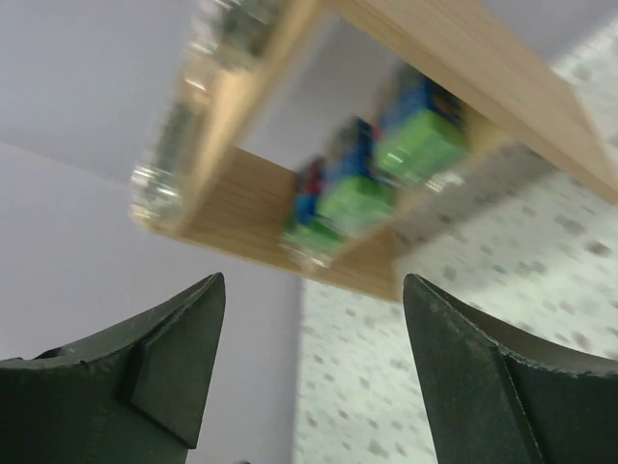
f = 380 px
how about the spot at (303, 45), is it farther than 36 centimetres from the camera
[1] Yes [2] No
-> 2
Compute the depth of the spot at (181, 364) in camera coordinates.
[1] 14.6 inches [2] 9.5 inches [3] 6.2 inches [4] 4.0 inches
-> 4
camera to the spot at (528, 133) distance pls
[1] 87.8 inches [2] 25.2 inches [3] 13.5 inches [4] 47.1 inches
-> 3
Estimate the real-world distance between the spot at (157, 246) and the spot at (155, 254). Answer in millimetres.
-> 23 millimetres
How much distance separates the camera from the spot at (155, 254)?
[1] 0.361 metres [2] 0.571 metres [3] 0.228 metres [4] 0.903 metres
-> 4
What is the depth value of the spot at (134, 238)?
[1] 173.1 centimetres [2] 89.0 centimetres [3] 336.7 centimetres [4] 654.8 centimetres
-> 2
